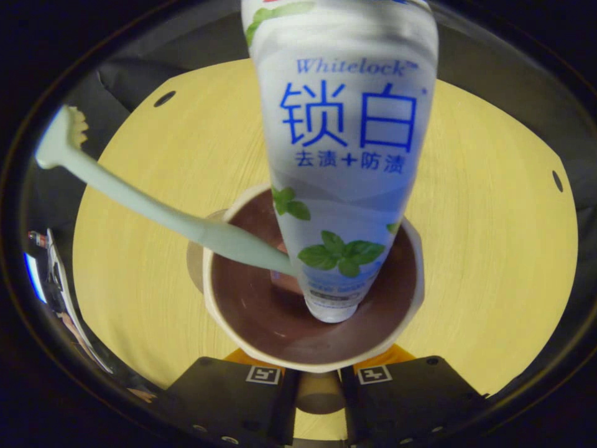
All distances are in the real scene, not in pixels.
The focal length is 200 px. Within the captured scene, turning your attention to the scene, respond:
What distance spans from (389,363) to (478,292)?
15.9cm

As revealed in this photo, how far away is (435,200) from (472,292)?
0.113 metres

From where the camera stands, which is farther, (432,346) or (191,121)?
(191,121)

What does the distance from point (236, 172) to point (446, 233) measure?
0.208 meters

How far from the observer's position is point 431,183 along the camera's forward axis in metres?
0.156

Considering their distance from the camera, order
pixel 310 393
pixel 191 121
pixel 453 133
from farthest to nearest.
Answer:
1. pixel 191 121
2. pixel 453 133
3. pixel 310 393

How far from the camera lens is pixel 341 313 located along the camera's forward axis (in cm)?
8.9

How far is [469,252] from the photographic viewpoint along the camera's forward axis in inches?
5.64

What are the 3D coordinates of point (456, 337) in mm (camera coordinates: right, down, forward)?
(161, 128, 130)

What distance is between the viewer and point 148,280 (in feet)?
0.601

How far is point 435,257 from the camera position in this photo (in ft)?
0.481

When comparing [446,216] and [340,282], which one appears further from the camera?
[446,216]

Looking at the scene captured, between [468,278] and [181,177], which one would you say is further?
[181,177]

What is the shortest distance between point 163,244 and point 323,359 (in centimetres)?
20.2

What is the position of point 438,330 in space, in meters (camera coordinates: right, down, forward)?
(0.131, 0.111, 0.134)

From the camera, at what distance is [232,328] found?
0.238 ft

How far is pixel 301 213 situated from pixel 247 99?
247mm

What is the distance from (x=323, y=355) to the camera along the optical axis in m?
0.071

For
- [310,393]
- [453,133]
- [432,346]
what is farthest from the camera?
[453,133]

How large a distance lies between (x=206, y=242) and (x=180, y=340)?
198 mm

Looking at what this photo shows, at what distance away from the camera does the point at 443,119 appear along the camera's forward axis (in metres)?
0.165

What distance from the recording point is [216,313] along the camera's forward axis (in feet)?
0.238

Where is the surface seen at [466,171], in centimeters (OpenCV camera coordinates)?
(17.1, -6.9, 15.5)
